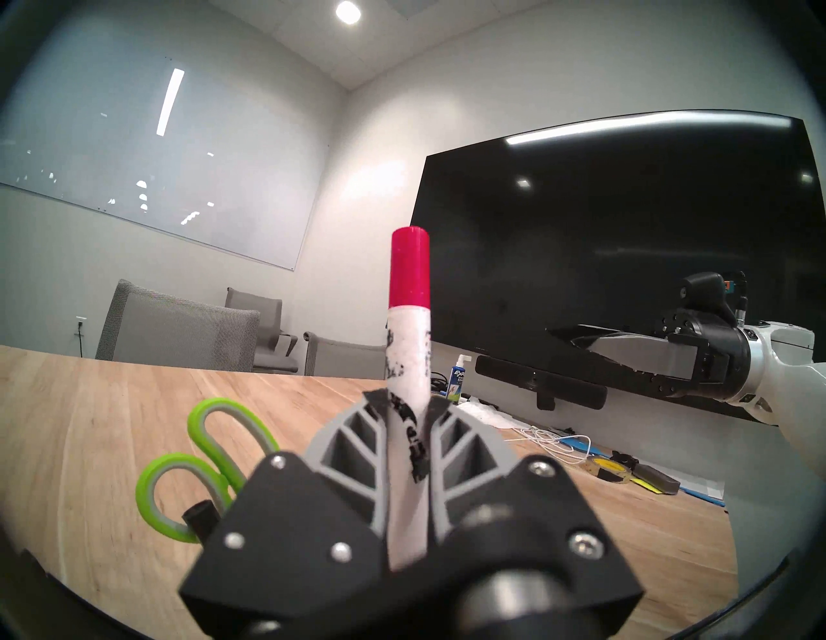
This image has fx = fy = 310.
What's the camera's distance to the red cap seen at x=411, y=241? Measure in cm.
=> 12.4 centimeters from the camera.
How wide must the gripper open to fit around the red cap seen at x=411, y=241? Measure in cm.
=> Roughly 1.5 centimeters.
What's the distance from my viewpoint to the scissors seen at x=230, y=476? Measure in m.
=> The camera is 0.147 meters from the scissors seen at x=230, y=476.
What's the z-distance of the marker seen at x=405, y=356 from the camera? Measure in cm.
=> Somewhere near 11.5 centimeters.
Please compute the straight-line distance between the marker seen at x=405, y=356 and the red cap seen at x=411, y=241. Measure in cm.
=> Around 4.6 centimeters, point to point.
